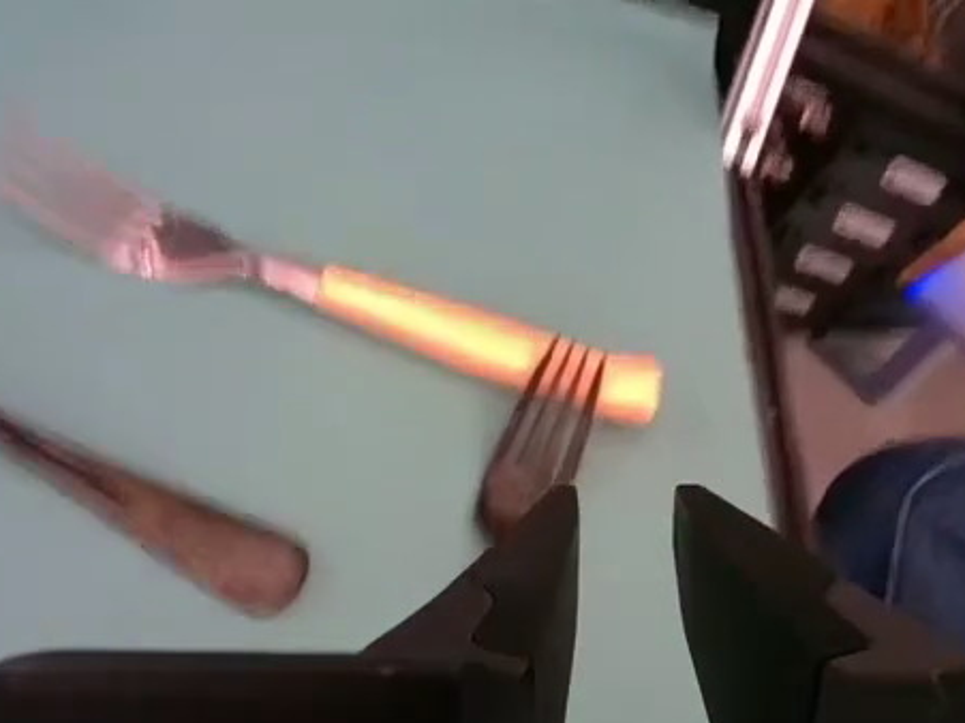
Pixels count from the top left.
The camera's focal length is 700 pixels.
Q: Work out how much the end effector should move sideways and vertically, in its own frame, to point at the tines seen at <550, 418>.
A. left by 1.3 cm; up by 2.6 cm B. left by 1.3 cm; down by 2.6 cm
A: B. left by 1.3 cm; down by 2.6 cm
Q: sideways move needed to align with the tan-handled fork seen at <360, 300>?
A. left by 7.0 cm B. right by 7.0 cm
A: A. left by 7.0 cm
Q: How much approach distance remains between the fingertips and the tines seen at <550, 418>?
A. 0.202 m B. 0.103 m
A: B. 0.103 m
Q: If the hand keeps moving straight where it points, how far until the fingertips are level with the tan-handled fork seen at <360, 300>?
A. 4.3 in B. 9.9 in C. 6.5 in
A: A. 4.3 in
